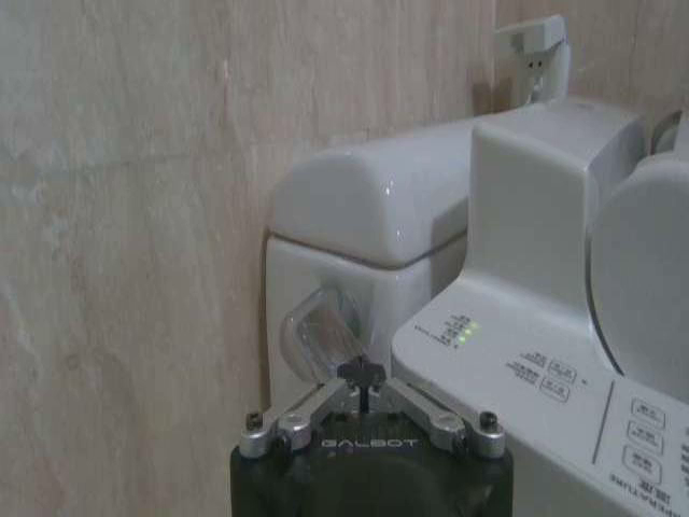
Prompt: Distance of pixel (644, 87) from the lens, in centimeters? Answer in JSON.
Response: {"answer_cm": 65.0}

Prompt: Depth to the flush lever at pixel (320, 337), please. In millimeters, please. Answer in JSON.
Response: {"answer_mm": 227}

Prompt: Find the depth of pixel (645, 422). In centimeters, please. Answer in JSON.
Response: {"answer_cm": 14.3}

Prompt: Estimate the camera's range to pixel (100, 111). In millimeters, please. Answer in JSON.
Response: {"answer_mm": 249}

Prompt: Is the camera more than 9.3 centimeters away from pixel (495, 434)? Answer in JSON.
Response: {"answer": true}

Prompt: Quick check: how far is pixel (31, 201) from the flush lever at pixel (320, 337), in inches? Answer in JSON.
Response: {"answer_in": 7.8}

